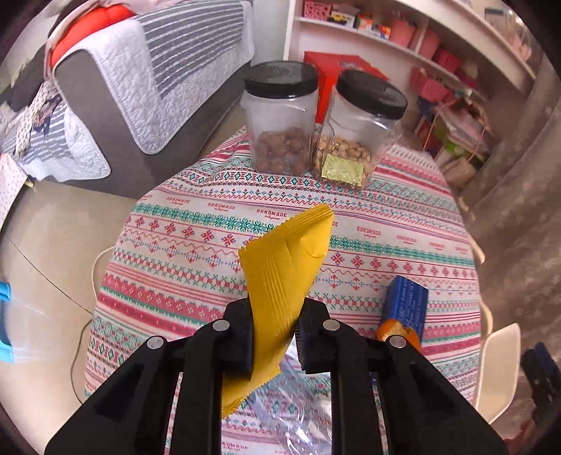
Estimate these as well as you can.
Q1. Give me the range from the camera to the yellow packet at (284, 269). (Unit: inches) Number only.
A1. 3.5

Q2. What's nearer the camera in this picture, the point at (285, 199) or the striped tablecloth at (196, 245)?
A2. striped tablecloth at (196, 245)

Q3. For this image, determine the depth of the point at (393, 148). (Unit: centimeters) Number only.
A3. 38.0

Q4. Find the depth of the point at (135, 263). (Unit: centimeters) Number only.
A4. 24.1

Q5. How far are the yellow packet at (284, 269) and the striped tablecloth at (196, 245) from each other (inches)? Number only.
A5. 8.0

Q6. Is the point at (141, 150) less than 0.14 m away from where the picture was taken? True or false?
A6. False

